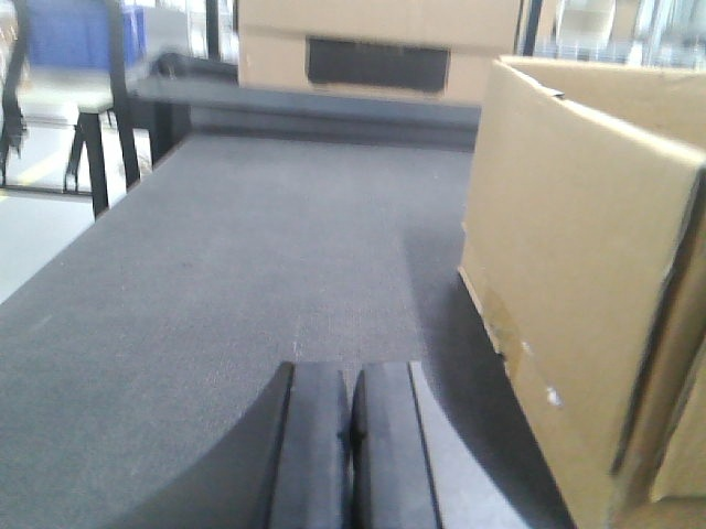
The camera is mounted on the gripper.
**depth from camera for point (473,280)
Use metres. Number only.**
0.500

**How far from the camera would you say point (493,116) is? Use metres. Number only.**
0.450

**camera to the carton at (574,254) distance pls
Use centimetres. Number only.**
28.7

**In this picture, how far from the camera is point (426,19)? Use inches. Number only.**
38.1

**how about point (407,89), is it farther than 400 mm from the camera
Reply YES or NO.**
YES.

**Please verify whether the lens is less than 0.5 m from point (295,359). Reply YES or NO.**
YES.

